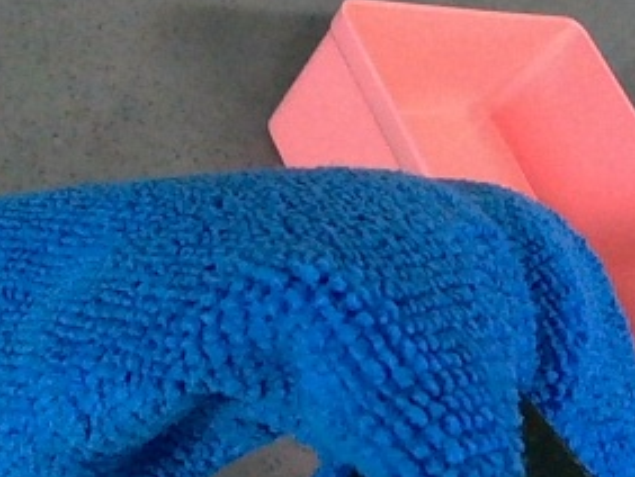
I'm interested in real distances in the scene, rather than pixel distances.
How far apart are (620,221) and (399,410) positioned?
59.0 cm

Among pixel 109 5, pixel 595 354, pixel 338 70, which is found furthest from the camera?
pixel 109 5

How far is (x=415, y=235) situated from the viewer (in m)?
0.092

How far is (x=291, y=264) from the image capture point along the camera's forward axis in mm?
86

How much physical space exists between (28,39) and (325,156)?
0.175m

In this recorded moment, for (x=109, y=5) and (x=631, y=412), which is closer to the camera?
(x=631, y=412)

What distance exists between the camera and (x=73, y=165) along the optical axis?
46.6 centimetres

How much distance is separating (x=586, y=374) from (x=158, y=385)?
53 millimetres

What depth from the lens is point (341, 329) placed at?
0.079 meters

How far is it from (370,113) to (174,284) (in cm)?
39.3

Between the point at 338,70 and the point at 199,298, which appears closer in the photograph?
the point at 199,298

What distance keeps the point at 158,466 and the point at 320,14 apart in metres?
0.591

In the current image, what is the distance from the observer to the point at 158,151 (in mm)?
504

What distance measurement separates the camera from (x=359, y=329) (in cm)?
7.9

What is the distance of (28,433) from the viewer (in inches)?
4.00

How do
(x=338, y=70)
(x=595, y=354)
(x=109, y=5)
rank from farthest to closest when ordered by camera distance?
(x=109, y=5) > (x=338, y=70) > (x=595, y=354)

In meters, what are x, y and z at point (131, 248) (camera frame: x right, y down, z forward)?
(-0.021, 0.001, 0.104)

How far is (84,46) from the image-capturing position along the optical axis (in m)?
0.516

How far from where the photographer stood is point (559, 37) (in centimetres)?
63.3

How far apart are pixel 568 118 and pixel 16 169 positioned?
1.276 ft

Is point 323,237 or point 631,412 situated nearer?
point 323,237

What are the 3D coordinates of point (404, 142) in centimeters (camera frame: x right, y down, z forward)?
(4.5, -4.9, 45.7)

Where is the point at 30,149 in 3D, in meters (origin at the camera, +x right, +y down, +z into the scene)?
(-0.143, -0.045, 0.456)
